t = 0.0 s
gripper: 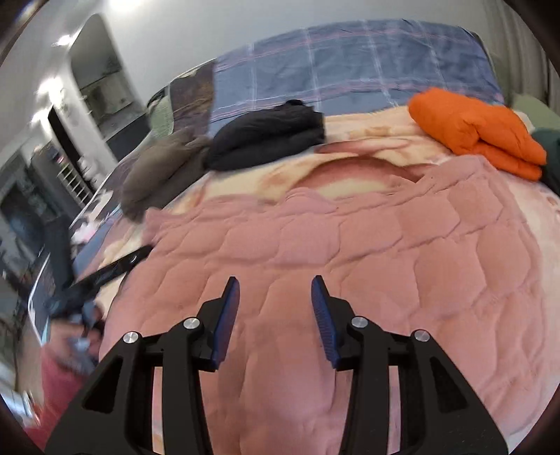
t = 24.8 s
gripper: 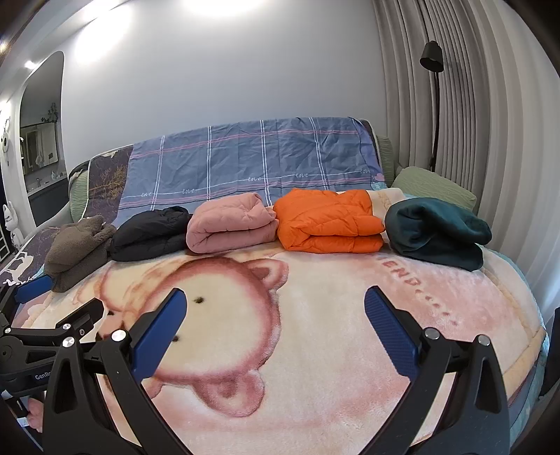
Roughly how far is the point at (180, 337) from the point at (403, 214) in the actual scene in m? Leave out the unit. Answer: 0.465
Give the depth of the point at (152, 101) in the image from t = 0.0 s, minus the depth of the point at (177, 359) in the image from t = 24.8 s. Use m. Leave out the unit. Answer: 0.930
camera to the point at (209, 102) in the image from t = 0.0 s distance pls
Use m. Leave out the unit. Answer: 1.017
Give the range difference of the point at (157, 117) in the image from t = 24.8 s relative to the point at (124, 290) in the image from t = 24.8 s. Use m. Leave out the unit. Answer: 0.771
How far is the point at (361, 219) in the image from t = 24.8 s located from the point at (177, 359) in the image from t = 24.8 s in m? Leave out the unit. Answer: 0.410
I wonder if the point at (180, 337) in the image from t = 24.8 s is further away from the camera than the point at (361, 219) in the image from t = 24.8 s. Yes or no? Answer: No.
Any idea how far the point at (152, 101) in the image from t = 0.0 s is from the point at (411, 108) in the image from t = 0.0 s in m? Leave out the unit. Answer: 1.582
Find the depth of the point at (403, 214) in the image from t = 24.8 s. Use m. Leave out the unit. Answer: 0.389
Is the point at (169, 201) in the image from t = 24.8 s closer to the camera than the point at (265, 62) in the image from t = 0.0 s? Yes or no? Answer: No.
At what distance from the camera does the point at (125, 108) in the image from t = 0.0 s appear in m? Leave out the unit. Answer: 2.479
